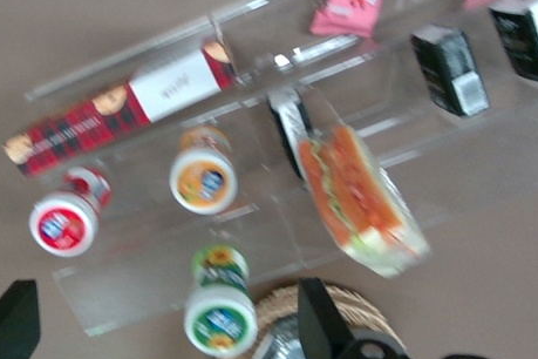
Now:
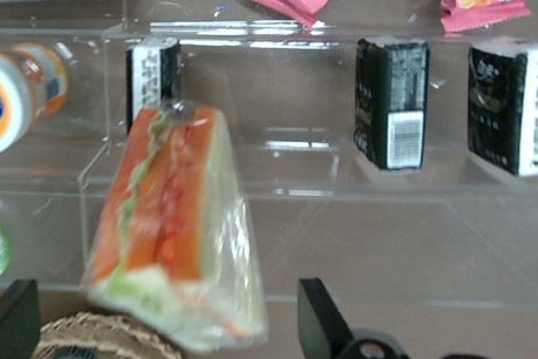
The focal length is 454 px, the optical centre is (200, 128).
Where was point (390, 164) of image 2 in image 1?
[466, 110]
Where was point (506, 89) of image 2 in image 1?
[525, 33]
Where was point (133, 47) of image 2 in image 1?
[276, 108]
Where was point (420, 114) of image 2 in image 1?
[473, 73]
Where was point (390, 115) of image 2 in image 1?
[454, 81]
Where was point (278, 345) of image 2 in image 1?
[429, 261]
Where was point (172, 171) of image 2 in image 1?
[345, 173]
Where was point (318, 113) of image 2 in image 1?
[393, 86]
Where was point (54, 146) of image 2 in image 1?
hidden
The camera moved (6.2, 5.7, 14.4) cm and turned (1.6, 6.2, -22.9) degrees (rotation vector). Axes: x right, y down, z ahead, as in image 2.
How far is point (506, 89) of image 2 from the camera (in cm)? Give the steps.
Match in image 1: (525, 33)
Lens distortion: small
With the camera's turn undone = (525, 33) rotated by (-1.6, -6.2, 22.9) degrees = (464, 167)
Disparity in y = 167 - 89 = 78 px
Pixels from centre = 167 - 128 = 39 px
Depth = (focal length · move down - pixels from centre · move ahead) / disparity = (454 · 5.7 - 39 · 14.4) / 78 = (2587.8 - 561.6) / 78 = 2026.2 / 78 = 26.0 cm
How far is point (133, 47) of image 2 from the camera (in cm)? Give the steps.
Match in image 1: (276, 108)
Lens distortion: small
With the camera's turn undone = (276, 108) rotated by (-1.6, -6.2, 22.9) degrees = (227, 142)
Disparity in y = 142 - 47 = 95 px
Pixels from centre = 142 - 128 = 14 px
Depth = (focal length · move down - pixels from centre · move ahead) / disparity = (454 · 5.7 - 14 · 14.4) / 95 = (2587.8 - 201.6) / 95 = 2386.2 / 95 = 25.1 cm
